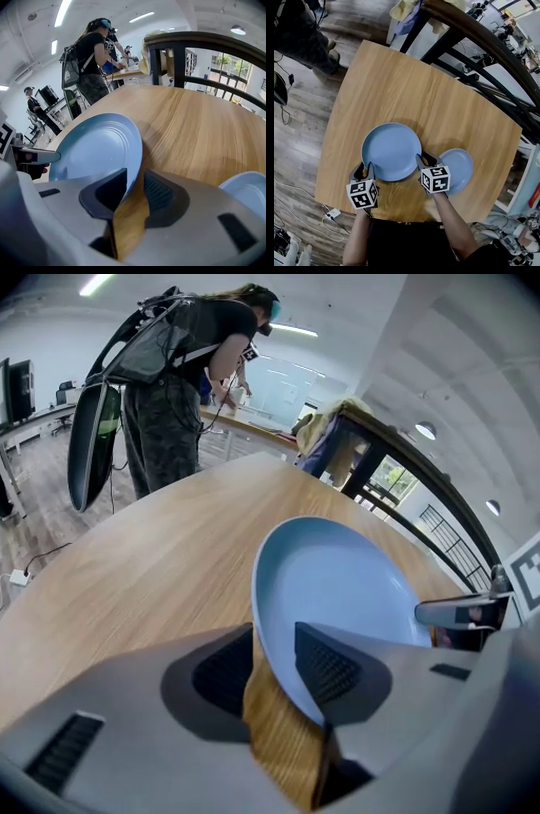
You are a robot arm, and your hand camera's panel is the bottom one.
- What's the camera depth reading for the plate seen at <355, 580>? Use a full sentence.
- The plate seen at <355, 580> appears at a camera distance of 7.6 inches.
- I need the actual distance from the spot at pixel <389, 453> to the plate seen at <355, 580>, not the on-screen one. Use a full sentence.
- From the spot at pixel <389, 453> to the plate seen at <355, 580> it is 20.3 inches.
- Find the distance between the spot at pixel <146, 548> and the camera. Use a full sentence.
- The spot at pixel <146, 548> is at a depth of 5.2 inches.
- Length of the straight line joining the spot at pixel <351, 502> and the spot at pixel <374, 464>? Use a full sentence.
- The 3D distance between the spot at pixel <351, 502> and the spot at pixel <374, 464> comes to 7.6 inches.
- When you look at this picture and think about how far things are from the camera, which would you say is nearer, the spot at pixel <309, 577> or the spot at pixel <374, 464>? Use a full sentence.
- Measured from the camera, the closer of the spot at pixel <309, 577> and the spot at pixel <374, 464> is the spot at pixel <309, 577>.
